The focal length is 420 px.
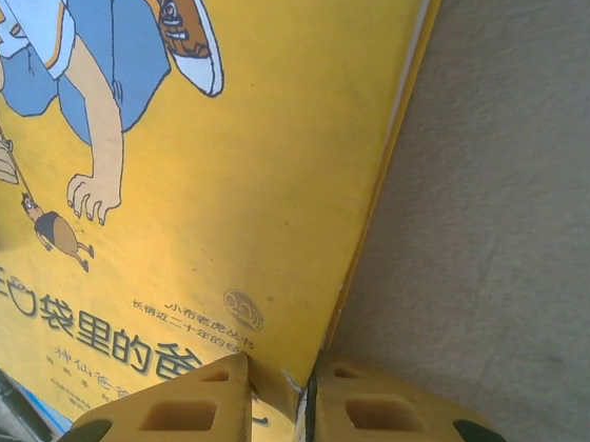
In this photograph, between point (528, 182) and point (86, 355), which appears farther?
point (86, 355)

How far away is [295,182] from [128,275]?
2.14 inches

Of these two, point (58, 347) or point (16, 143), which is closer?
point (16, 143)

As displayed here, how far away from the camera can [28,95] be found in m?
0.082

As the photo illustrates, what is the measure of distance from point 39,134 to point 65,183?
1.2 cm

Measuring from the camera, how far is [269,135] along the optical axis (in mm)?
60

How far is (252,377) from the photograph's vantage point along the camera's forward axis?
8.9 cm

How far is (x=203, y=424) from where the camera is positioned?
0.072 metres

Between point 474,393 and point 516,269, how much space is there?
0.095ft

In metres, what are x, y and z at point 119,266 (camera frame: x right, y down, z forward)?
(-0.041, 0.011, 0.095)

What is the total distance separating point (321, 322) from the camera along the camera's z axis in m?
0.072

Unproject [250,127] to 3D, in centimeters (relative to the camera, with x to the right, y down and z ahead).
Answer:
(-0.7, -1.4, 6.1)

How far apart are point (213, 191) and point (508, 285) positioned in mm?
49

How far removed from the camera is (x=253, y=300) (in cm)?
7.8

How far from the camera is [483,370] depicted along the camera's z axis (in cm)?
7.4

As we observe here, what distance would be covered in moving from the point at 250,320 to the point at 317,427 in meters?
0.023

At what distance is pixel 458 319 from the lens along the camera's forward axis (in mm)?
71

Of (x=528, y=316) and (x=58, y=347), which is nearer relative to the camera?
(x=528, y=316)

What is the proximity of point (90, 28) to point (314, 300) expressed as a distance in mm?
58

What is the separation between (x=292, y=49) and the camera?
0.174ft

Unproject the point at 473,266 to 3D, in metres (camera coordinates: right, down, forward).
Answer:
(0.028, 0.007, 0.065)

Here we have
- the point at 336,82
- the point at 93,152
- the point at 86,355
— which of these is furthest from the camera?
the point at 86,355

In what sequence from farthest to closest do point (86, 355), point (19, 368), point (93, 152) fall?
point (19, 368) → point (86, 355) → point (93, 152)
